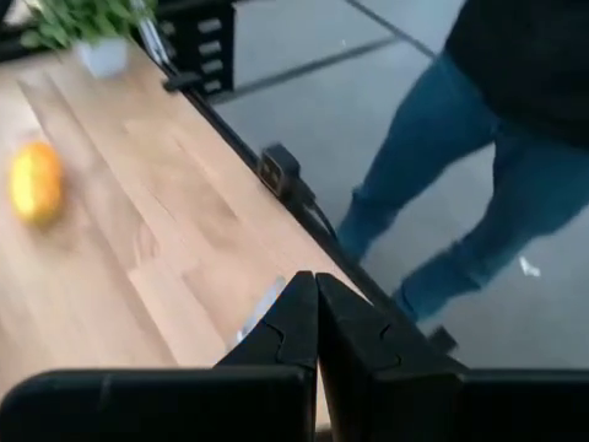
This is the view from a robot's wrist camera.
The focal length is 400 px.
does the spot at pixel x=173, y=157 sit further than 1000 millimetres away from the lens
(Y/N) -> N
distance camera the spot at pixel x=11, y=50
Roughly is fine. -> 58 centimetres
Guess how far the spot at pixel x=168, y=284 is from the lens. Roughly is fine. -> 41 centimetres
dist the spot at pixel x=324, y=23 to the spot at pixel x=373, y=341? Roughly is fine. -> 266 centimetres
